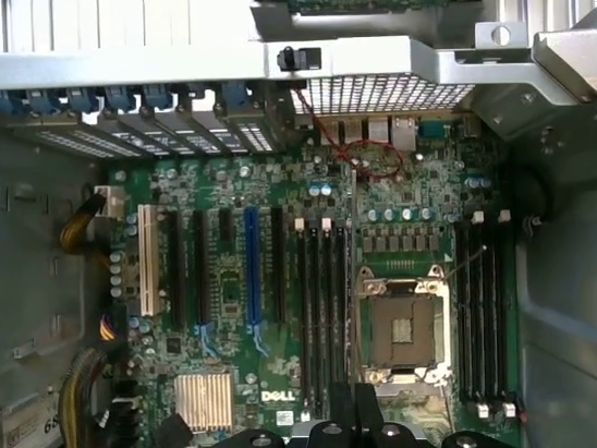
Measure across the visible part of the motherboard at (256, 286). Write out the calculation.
Real size: about 31.8 cm
Endpoints: (110, 290), (513, 279)
Size in pixels = sqrt((513 - 110)^2 + (290 - 279)^2) = 403 px
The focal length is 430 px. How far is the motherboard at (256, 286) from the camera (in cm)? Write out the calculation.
Distance from the camera = focal length * real size / size in pixels = 430 * 31.8 / 403 = 33.9 cm
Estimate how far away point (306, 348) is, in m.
0.340
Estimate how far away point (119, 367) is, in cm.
32.8
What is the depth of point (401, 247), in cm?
33.9
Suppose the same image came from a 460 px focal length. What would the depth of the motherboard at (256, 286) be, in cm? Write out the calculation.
Distance from the camera = focal length * real size / size in pixels = 460 * 31.8 / 403 = 36.3 cm
